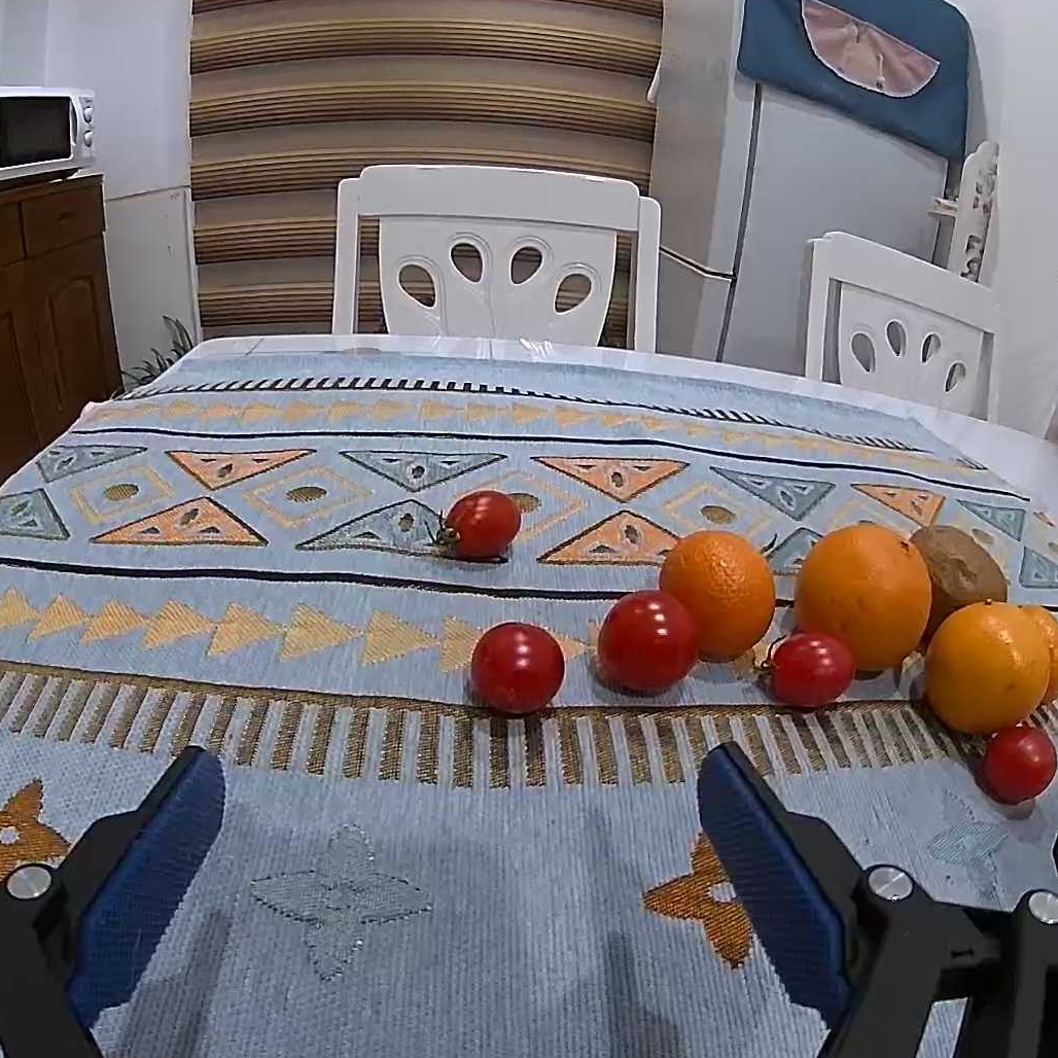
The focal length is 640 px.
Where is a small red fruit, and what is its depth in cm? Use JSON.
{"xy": [516, 658], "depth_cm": 18.6}
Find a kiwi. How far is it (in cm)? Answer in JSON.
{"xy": [967, 574], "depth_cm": 20.5}
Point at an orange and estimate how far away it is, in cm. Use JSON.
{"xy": [721, 578], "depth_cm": 20.3}
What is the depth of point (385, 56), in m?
1.259
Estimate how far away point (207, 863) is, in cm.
14.6
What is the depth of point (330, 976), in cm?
12.6
